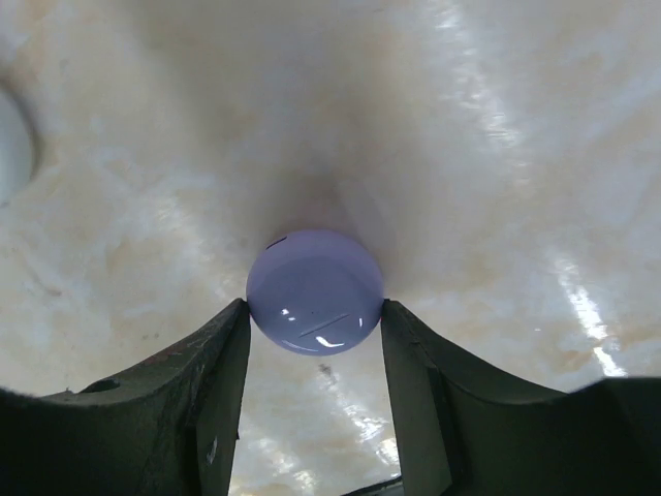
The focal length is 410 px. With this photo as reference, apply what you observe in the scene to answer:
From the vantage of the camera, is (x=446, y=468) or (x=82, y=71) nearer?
(x=446, y=468)

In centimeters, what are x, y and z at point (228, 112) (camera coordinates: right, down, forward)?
(-3.2, -4.4, 12.9)

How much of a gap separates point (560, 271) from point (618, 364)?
58mm

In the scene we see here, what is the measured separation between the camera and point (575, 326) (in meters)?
0.161

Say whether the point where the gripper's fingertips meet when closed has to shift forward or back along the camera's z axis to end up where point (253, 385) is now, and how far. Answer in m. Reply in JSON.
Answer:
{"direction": "forward", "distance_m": 0.039}

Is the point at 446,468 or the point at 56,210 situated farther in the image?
the point at 56,210

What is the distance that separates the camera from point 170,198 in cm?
14.4

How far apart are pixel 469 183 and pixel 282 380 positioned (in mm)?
118

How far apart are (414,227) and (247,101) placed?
0.231ft

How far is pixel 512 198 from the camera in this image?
137 mm

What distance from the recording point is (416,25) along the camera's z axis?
0.114 m

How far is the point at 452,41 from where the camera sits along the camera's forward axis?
116 mm

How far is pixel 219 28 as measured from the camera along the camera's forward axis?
4.62 inches

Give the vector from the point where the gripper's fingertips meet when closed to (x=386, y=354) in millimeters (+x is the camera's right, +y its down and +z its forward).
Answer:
(22, 14, -17)

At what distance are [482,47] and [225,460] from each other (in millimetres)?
135

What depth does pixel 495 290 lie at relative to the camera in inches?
6.12

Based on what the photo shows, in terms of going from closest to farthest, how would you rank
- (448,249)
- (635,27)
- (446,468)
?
(446,468) < (635,27) < (448,249)

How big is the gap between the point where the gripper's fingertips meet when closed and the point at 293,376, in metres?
0.052

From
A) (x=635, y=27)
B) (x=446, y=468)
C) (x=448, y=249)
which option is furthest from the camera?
(x=448, y=249)

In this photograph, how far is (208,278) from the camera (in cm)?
16.0

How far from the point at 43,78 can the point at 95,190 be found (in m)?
0.038

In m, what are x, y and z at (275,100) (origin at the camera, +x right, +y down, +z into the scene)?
(-0.017, -0.047, 0.126)

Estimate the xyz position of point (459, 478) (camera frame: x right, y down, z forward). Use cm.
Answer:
(2.2, 3.9, 6.9)

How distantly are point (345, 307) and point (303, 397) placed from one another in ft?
0.262

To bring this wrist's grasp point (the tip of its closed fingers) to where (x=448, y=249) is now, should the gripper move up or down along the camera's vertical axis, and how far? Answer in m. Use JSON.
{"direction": "up", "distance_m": 0.021}

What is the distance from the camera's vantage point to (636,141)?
0.126m
